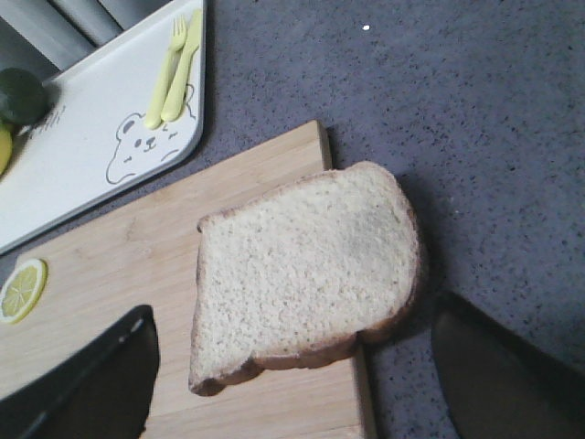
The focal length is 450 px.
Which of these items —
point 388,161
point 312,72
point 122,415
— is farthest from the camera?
point 312,72

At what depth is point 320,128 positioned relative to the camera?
314 millimetres

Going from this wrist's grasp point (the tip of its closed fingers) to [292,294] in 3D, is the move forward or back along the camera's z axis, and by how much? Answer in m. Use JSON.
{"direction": "forward", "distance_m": 0.121}

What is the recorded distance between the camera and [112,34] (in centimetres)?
63.8

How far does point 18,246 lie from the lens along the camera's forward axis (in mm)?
466

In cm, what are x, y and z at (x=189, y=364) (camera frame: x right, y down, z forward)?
(-6.0, 9.3, 27.2)

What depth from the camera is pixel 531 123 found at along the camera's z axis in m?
0.251

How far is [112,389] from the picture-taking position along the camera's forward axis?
0.286ft

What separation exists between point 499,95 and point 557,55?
38mm

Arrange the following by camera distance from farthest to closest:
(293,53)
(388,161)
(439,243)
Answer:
(293,53) > (388,161) > (439,243)

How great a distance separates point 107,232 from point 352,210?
23.0cm

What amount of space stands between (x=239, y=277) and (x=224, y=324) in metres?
0.027

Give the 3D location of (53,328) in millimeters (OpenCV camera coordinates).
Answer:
(-184, 93, 354)

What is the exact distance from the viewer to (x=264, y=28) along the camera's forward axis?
44.1 centimetres

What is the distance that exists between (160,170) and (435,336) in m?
0.329

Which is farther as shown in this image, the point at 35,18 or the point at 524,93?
the point at 35,18

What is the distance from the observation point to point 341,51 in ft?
1.197

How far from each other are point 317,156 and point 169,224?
5.01 inches

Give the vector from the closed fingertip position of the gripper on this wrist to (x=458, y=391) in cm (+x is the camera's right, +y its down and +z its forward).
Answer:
(3.4, 0.8, -1.6)

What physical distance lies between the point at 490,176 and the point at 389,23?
167 mm

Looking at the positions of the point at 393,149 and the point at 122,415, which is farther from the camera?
the point at 393,149

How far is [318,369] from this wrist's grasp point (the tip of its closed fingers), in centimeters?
12.3

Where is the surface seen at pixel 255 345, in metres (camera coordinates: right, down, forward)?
(-0.018, 0.071, 0.234)

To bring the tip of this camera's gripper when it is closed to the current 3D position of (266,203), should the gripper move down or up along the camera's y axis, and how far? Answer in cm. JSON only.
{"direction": "up", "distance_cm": 3.5}

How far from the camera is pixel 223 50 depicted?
0.461 m

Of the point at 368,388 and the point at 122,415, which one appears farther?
the point at 368,388

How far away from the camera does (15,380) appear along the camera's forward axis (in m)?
0.350
